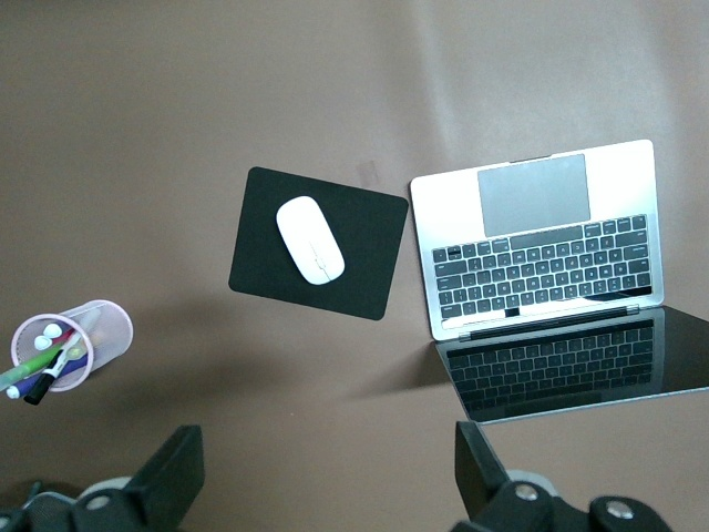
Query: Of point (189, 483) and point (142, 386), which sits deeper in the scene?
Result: Point (142, 386), by depth.
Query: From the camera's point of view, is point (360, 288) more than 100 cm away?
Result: no
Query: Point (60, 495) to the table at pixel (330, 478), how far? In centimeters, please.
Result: 36.5 cm or so.
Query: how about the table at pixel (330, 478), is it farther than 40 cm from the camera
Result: yes
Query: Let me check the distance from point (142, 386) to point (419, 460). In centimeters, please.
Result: Close to 39.1 cm.
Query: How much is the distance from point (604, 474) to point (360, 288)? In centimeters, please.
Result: That's roughly 42.3 cm.
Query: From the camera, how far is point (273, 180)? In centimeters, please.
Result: Somewhere near 53.9 cm.
